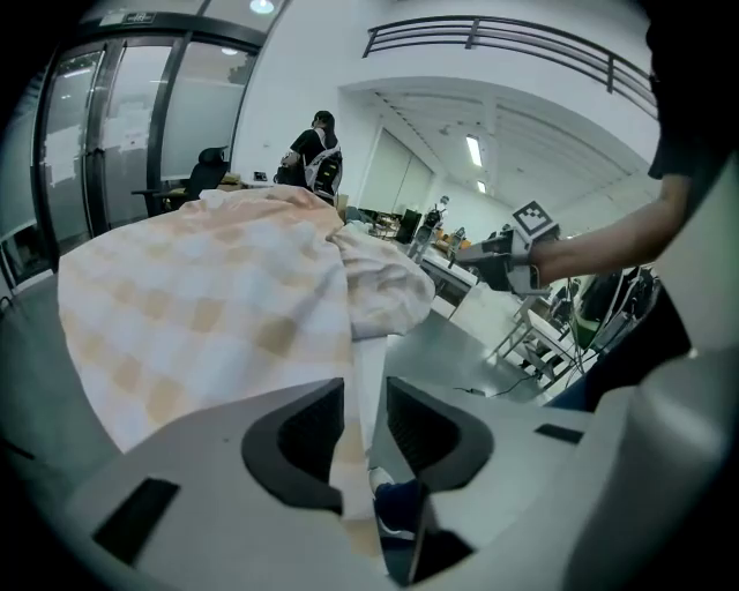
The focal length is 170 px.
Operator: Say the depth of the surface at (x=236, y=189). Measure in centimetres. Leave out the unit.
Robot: 150.0
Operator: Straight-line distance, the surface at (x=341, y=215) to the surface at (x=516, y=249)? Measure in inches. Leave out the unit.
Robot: 130.8
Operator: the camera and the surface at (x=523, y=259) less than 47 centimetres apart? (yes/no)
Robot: yes
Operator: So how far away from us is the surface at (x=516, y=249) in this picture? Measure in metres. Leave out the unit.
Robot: 0.217
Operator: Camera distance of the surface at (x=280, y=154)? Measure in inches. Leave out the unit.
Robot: 70.3
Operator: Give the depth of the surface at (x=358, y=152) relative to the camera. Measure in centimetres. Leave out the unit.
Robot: 267.3
